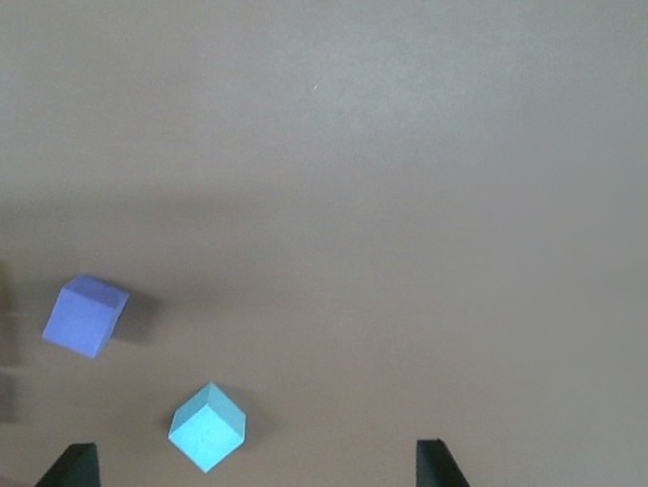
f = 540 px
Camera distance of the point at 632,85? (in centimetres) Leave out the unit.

60.2

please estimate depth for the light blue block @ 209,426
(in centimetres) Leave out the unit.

57.8

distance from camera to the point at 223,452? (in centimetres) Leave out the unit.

58.6

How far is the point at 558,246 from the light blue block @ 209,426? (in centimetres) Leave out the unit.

44.4

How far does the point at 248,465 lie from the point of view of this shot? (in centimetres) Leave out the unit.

65.6

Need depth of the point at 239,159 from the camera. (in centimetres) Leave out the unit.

58.0

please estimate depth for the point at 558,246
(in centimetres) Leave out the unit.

63.3

